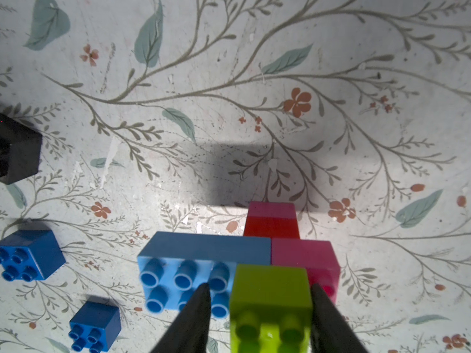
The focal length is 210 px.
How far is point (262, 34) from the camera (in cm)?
11.6
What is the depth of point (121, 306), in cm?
20.3
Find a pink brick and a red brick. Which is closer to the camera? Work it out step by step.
Pink brick: at (305, 257), depth ≈ 10.5 cm
Red brick: at (270, 227), depth ≈ 12.7 cm
Depths: 10.5 < 12.7
Closer to the camera: pink brick
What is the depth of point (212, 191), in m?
0.15
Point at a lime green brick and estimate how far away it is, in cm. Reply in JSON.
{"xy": [270, 294], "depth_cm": 8.3}
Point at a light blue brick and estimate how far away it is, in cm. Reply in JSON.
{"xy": [180, 280], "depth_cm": 10.1}
